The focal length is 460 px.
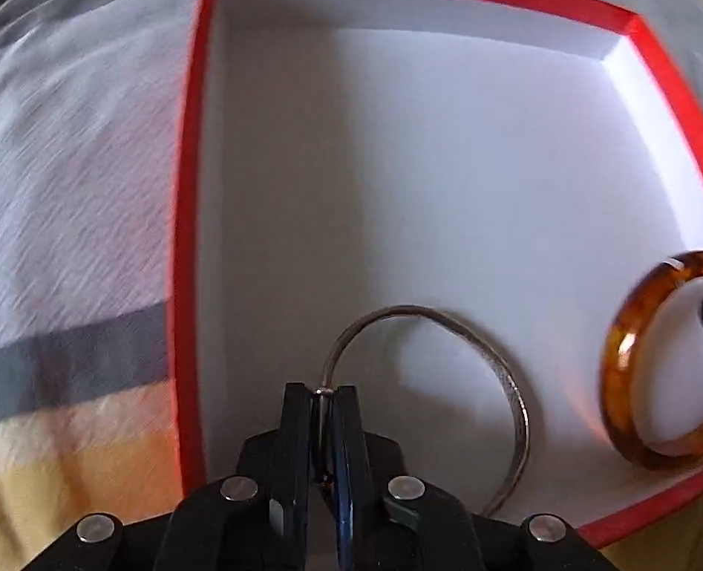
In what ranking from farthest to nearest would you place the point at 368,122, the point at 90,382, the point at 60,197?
the point at 368,122
the point at 60,197
the point at 90,382

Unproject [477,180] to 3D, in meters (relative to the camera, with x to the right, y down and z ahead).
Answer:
(0.046, -0.038, 0.160)

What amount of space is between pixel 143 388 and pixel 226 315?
1.27 inches

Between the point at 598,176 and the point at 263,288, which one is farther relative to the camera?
the point at 598,176

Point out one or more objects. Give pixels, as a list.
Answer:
- thick amber bangle [620,361]
- thin silver bangle [516,399]
- red box [186,220]

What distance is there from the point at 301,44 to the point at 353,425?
154 mm

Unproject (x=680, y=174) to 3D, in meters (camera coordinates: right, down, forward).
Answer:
(0.151, -0.049, 0.164)

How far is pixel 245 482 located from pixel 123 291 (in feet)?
0.252

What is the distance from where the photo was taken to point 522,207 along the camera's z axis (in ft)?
0.520

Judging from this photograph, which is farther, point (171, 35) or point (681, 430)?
point (171, 35)

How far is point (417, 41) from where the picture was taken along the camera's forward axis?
0.601 ft

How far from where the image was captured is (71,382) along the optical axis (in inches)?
4.34

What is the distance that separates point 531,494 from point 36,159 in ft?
0.688

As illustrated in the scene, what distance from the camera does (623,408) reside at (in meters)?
0.122

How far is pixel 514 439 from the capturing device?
12.7 cm

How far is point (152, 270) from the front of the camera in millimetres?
130

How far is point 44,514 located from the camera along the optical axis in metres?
0.092

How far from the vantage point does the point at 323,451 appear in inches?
4.10
